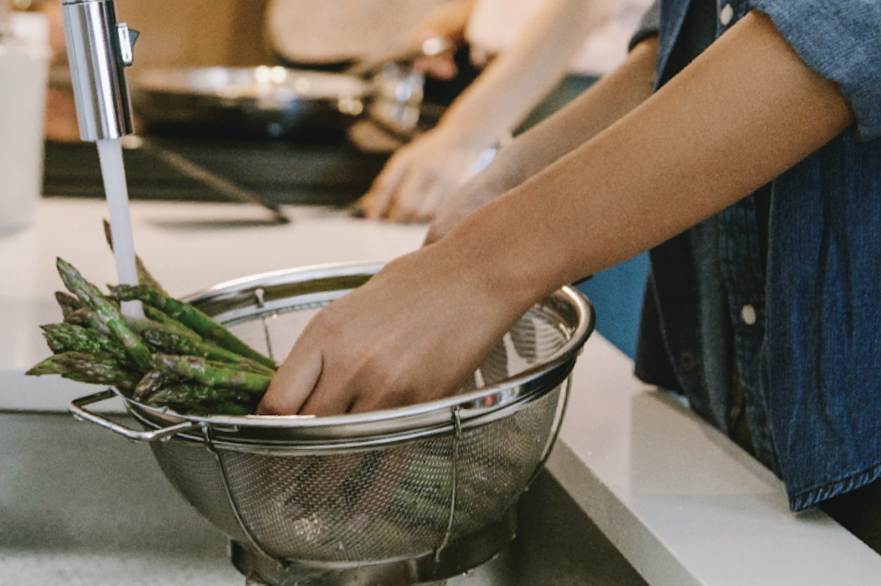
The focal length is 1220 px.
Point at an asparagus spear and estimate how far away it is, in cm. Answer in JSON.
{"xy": [190, 320], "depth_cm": 66.0}
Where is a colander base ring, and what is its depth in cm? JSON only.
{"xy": [383, 570], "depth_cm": 61.0}
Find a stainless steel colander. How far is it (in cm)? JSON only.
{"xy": [366, 455], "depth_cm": 56.4}
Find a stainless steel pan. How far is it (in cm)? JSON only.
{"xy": [285, 97], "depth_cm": 116.9}
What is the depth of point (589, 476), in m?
0.66
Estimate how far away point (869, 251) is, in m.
0.61
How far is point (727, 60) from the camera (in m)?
0.53
